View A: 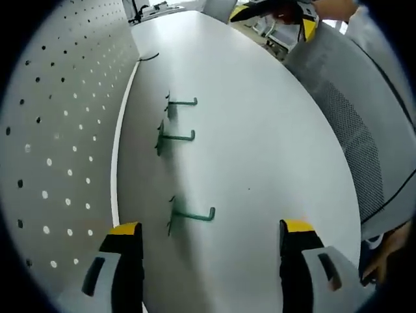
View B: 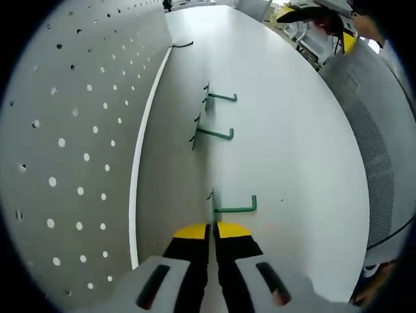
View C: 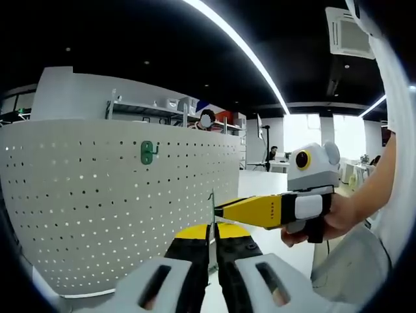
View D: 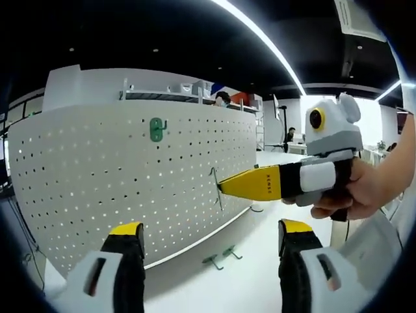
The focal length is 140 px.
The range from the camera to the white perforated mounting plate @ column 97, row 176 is 0.170 m.
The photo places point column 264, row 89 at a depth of 4.254 m.
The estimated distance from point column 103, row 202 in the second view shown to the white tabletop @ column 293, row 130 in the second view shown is 0.220 m.
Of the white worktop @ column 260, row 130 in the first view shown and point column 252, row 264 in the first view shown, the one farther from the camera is the white worktop @ column 260, row 130 in the first view shown.
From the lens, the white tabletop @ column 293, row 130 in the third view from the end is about 0.151 m away.
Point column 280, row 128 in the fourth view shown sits 4.514 m from the camera.
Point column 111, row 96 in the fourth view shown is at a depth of 1.856 m.
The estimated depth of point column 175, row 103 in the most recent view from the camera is 0.256 m.
